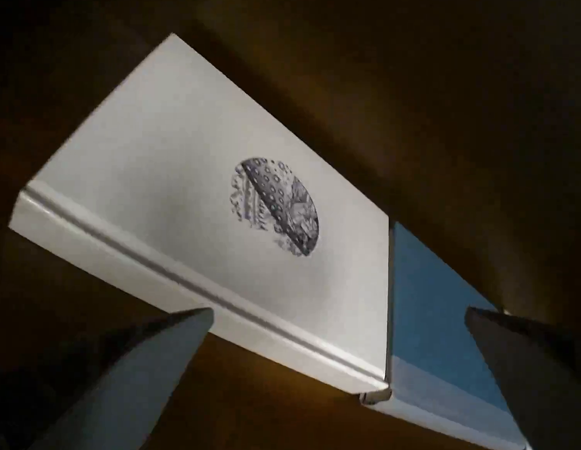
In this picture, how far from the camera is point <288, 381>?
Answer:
The depth is 23.6 centimetres.
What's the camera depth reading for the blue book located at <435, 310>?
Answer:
It's about 32.9 centimetres away.
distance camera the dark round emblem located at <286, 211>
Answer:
About 24.9 centimetres from the camera.
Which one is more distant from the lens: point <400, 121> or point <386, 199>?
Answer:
It would be point <386, 199>.
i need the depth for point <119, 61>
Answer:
24.7 centimetres.
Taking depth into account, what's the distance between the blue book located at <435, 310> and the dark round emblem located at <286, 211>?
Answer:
Approximately 17.9 centimetres.
